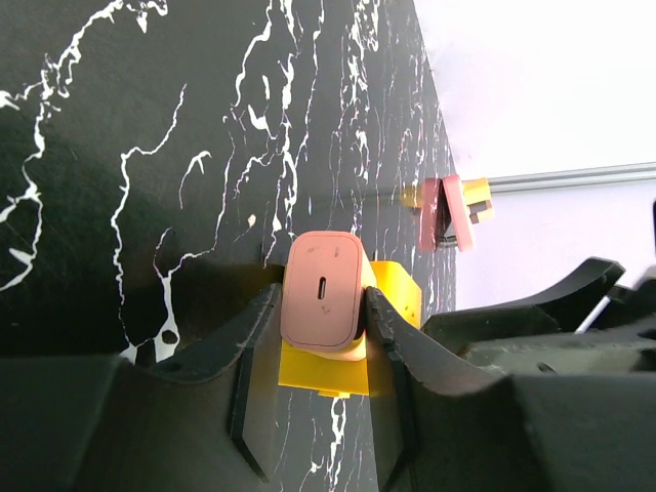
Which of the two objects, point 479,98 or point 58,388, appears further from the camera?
point 479,98

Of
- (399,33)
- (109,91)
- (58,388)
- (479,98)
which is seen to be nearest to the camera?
(58,388)

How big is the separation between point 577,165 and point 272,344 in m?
0.91

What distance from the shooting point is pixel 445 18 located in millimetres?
562

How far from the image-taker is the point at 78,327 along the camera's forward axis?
106 mm

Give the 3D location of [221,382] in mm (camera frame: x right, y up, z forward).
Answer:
(-18, -22, 66)

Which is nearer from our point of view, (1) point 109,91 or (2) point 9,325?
(2) point 9,325

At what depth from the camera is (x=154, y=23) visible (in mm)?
134

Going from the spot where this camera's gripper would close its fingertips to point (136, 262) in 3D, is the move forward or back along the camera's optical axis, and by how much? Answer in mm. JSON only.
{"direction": "back", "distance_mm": 25}

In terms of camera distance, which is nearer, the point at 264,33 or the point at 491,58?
the point at 264,33

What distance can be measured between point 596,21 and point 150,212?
2.124 ft

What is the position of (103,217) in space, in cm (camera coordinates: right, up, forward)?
(-6.5, 0.9, 11.4)

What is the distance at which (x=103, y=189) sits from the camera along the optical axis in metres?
0.12

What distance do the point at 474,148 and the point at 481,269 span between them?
25.6 cm

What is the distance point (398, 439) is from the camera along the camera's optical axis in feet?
0.25

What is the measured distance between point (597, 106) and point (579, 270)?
1.877ft

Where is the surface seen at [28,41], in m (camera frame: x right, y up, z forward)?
(-0.074, 0.051, 0.098)

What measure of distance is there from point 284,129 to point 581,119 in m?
0.70

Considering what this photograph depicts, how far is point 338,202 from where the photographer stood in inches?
10.76

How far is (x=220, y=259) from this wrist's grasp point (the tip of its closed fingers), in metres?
0.05

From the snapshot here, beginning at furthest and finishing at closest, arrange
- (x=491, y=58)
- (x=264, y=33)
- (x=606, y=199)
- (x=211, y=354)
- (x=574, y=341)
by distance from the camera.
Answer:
(x=606, y=199), (x=491, y=58), (x=264, y=33), (x=574, y=341), (x=211, y=354)

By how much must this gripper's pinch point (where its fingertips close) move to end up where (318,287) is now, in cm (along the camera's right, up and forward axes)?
(-0.2, 0.6, -1.3)

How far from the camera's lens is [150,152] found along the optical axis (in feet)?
0.43

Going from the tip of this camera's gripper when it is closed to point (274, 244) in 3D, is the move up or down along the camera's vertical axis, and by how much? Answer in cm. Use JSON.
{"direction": "up", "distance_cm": 2.2}

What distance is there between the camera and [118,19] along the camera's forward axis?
121 millimetres

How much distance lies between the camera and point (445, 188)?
0.69 m

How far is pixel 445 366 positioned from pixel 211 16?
6.27 inches
